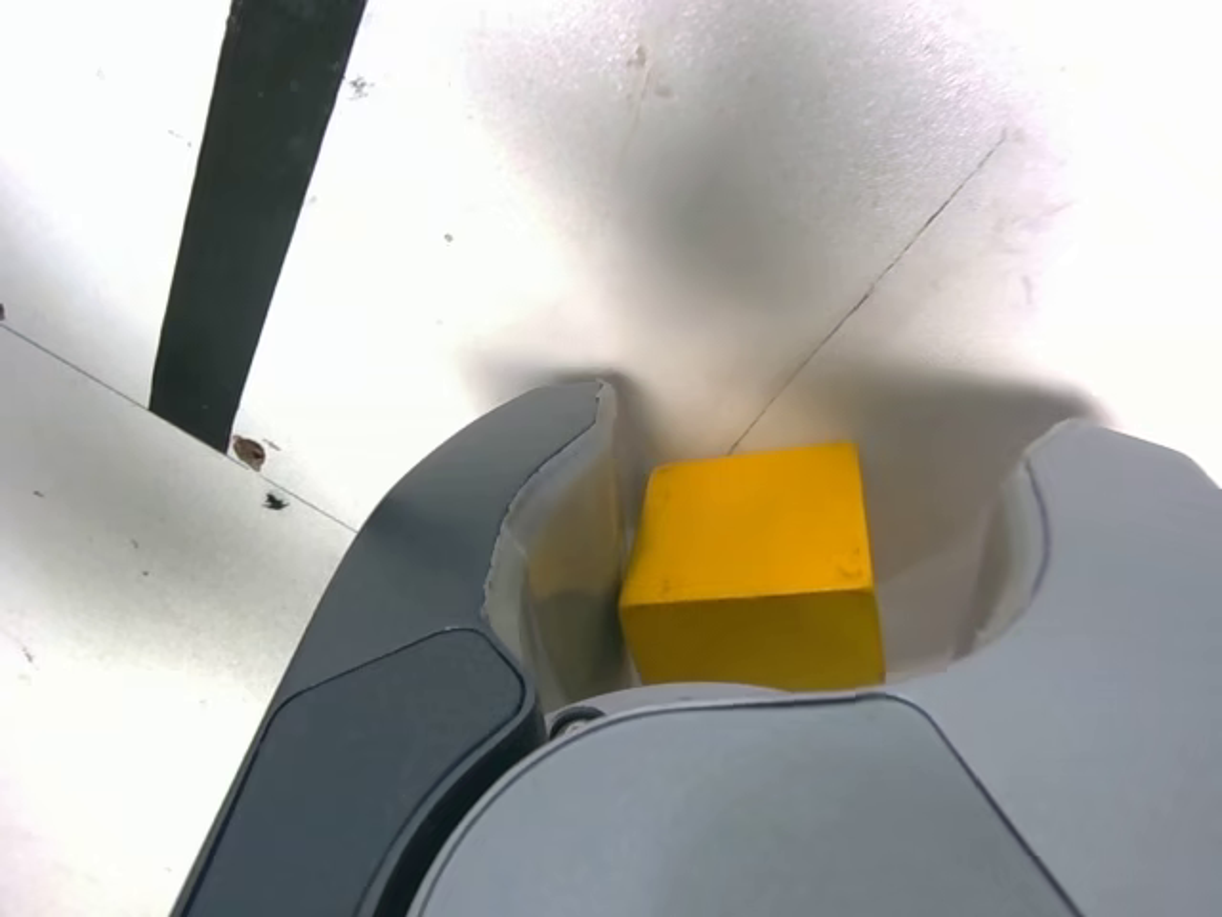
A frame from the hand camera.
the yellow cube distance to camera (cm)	11.6
